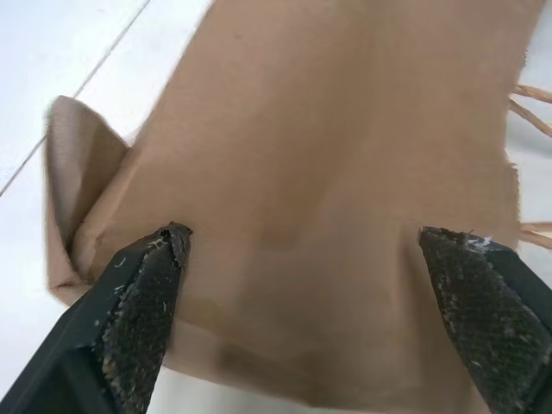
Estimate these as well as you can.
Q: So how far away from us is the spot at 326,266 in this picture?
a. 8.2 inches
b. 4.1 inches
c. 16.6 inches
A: b. 4.1 inches
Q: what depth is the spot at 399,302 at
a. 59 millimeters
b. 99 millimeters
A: b. 99 millimeters
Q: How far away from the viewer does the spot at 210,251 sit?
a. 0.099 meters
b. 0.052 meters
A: a. 0.099 meters
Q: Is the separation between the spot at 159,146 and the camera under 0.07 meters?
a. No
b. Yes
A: a. No
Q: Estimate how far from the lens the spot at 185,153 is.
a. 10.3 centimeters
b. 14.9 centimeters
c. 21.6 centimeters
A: a. 10.3 centimeters
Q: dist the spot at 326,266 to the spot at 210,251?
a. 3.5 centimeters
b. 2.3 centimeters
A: a. 3.5 centimeters
